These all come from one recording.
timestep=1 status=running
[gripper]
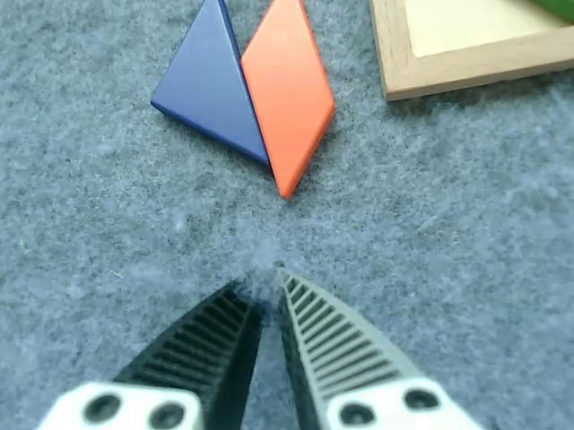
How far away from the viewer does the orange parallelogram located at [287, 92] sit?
It's roughly 132 millimeters from the lens.

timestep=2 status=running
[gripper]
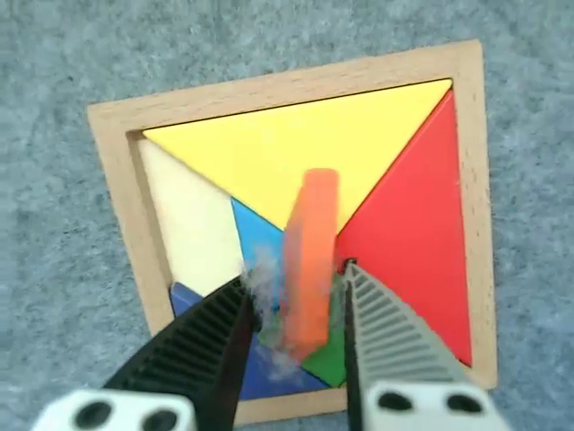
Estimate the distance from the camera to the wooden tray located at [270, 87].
Roughly 123 millimeters.

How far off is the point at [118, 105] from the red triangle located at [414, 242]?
~103 millimeters

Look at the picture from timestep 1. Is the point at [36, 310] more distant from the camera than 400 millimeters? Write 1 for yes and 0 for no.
0

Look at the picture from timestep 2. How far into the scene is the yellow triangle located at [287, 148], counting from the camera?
About 127 millimeters from the camera.

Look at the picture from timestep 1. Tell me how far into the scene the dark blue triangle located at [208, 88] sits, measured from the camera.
136 millimeters, roughly.

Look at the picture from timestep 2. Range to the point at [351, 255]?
Close to 135 millimeters.

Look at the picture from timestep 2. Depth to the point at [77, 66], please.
Its depth is about 131 millimeters.

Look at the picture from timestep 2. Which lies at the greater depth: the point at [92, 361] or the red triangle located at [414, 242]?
The farther one is the point at [92, 361].

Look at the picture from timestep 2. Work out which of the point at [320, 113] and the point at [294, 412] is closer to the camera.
The point at [320, 113] is the nearer one.

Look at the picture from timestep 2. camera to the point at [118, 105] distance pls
Estimated at 125 millimeters.

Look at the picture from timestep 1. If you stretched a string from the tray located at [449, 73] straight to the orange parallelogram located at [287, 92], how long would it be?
Roughly 50 millimeters in a straight line.

